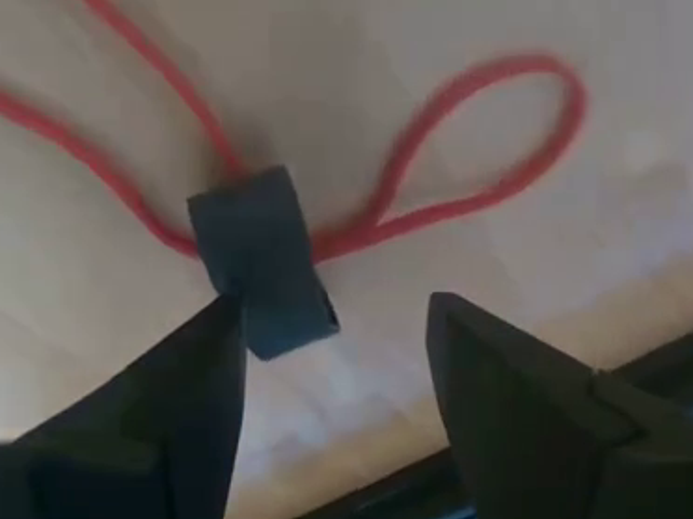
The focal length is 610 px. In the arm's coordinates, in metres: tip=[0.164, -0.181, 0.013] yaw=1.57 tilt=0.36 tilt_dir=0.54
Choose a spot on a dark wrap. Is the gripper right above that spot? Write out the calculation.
Dark wrap: at (265, 266)
Spot straight below the gripper: (318, 309)
Gap right in the picture ≈ -0.010 m
Gap up in the picture ≈ 0.009 m
Picture right, in the arm's axes = (cos(yaw), sin(yaw)) = (cos(1.57), sin(1.57)) = (0.001, 1.000)
Picture up, in the arm's axes = (-sin(yaw), cos(yaw)) = (-1.000, 0.001)
Move = gap right × picture right + gap up × picture up = -0.010 × (0.001, 1.000) + 0.009 × (-1.000, 0.001) = (-0.009, -0.010) m
Goal = tip + move = (0.164, -0.181) + (-0.009, -0.010) = (0.155, -0.191) m
Length of the move = √((-0.009)² + (-0.010)²) = 0.013 m
Lined up (within 0.02 m)? 0.013 < 0.02, so yes
